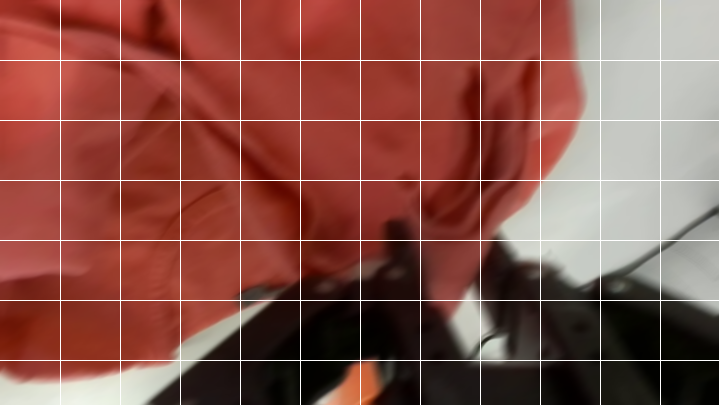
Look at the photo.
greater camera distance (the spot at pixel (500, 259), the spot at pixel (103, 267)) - the spot at pixel (103, 267)
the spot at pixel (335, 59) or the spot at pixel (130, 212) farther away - the spot at pixel (130, 212)
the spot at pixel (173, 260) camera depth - 292 mm
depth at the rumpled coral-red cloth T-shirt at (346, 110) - 235 mm
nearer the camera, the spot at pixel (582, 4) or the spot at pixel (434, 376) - the spot at pixel (434, 376)
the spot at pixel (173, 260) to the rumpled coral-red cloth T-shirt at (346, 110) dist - 144 mm
